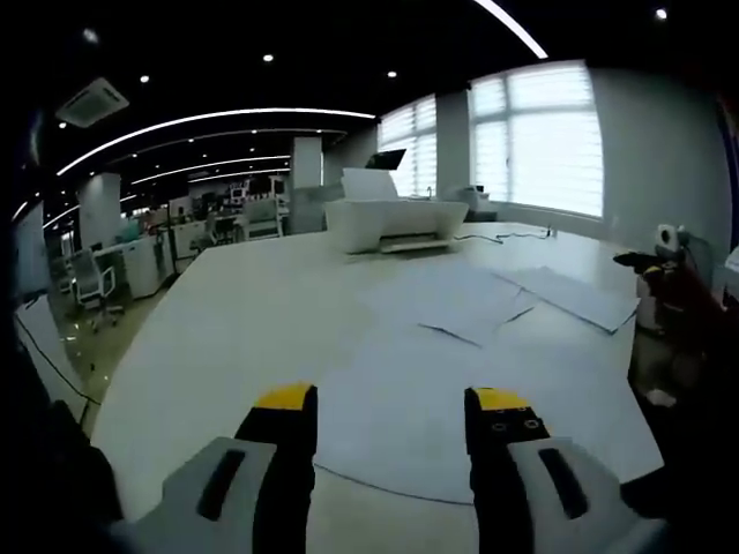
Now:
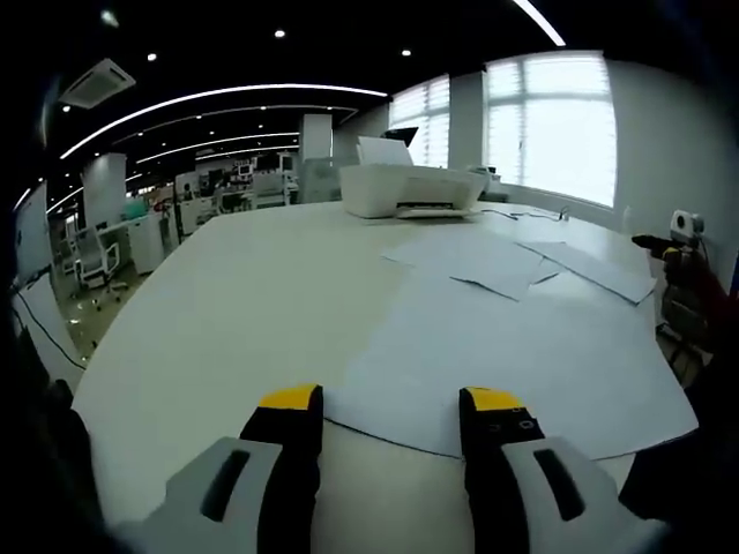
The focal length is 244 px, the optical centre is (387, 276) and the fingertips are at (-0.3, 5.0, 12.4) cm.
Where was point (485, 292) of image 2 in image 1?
[451, 338]
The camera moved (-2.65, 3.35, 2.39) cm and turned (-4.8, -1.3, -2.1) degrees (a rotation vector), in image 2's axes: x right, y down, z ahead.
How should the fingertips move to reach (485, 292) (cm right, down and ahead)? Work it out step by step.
Match in image 1: (451, 338)
Lens distortion: too large to triangulate
Estimated depth ≈ 24.8 cm
Right of the camera ≈ 10.6 cm
Down from the camera ≈ 1.8 cm
Offset = (right, down, depth) − fingertips = (10.6, 1.8, 24.8) − (-0.3, 5.0, 12.4) = (10.9, -3.2, 12.4) cm
Would closing now pinch that exact spot? no
